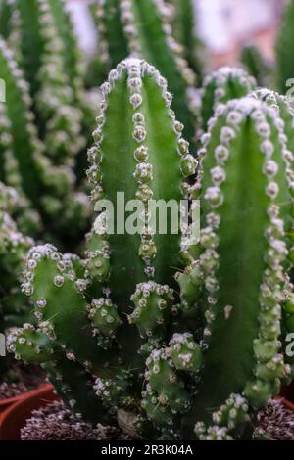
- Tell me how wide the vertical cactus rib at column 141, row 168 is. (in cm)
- 3.5 centimetres, roughly.
